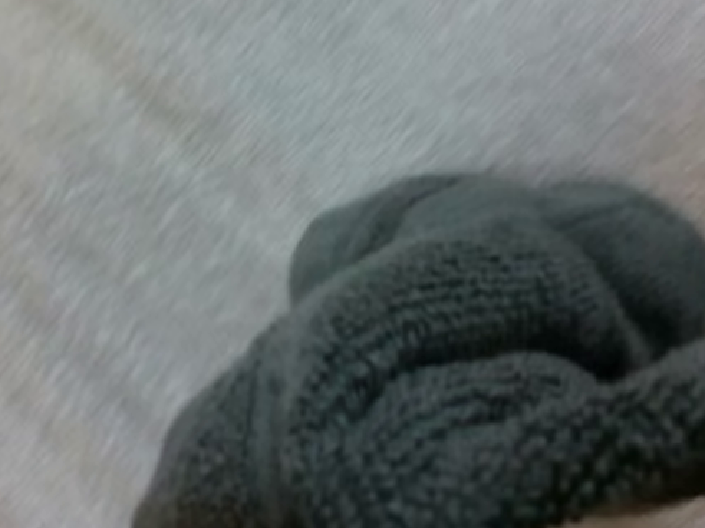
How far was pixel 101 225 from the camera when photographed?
0.374 meters

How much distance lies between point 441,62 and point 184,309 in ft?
0.495

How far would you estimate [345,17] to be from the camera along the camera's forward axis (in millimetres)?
379

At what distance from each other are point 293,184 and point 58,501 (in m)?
0.162

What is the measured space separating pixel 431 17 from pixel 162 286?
0.162 m

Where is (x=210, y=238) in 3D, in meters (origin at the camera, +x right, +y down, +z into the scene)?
(-0.060, -0.011, 0.369)

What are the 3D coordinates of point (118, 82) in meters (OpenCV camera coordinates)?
(-0.103, -0.080, 0.384)

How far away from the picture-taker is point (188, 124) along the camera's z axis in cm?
37.8

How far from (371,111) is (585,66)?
0.090 m

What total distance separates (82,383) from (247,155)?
118mm

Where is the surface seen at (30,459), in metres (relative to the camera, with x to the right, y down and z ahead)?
(-0.133, 0.081, 0.362)

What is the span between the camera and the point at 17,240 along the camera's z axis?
1.236ft

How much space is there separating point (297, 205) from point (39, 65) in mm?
135

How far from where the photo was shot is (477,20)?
1.226 feet

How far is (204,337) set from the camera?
36.3 centimetres

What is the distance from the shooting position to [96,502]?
35.7 centimetres

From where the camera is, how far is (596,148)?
0.360 metres

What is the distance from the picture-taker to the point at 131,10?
1.275 ft
